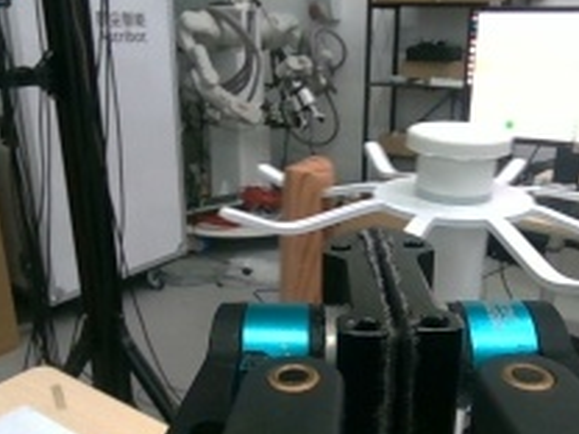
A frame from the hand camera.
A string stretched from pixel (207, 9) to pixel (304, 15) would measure 0.7 m.
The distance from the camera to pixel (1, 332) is 2.1 m.
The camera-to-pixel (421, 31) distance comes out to 3.3 m.
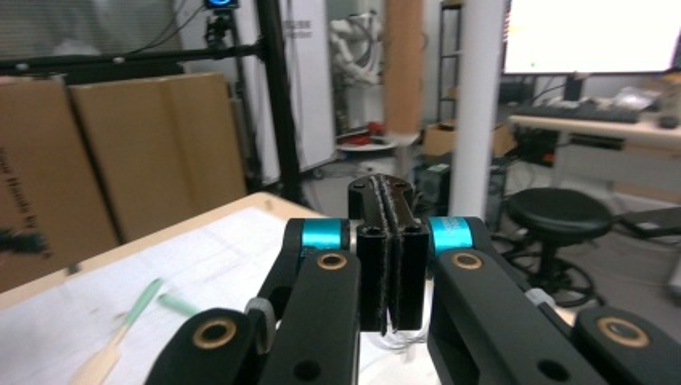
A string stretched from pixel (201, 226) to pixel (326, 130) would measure 2.1 m.
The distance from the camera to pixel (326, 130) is 2.8 m.
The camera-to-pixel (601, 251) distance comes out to 1.6 m.
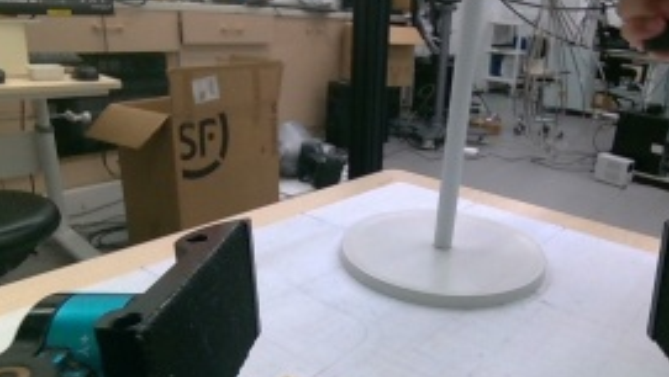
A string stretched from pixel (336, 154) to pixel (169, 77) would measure 1.1 m.
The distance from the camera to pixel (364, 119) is 1.6 m.
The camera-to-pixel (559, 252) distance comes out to 0.6 m.
